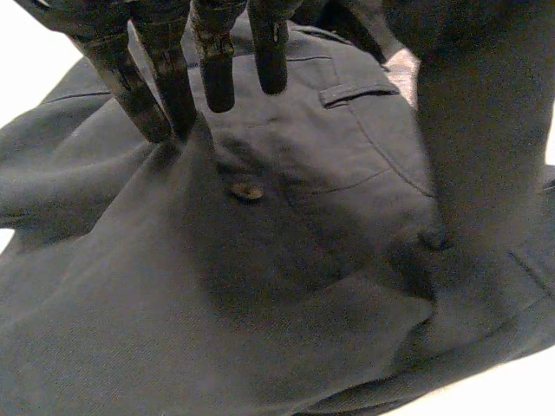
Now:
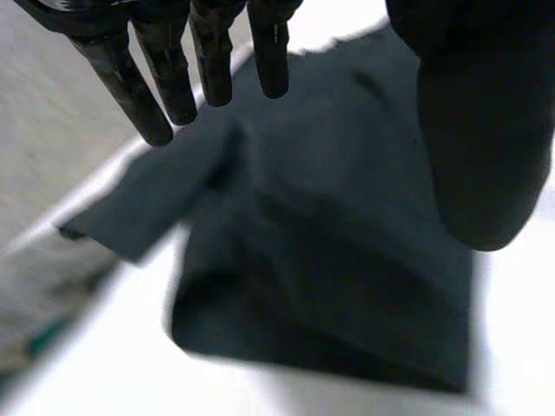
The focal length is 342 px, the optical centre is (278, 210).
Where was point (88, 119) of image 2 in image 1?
out of view
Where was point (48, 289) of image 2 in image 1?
out of view
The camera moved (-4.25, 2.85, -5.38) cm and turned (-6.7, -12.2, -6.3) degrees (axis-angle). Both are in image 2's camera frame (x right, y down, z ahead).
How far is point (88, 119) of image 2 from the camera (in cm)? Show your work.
In image 1: out of view, so can't triangulate
Depth by eye ≈ 71.1 cm
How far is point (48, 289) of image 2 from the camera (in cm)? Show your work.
In image 1: out of view, so can't triangulate
Depth by eye ≈ 29.5 cm
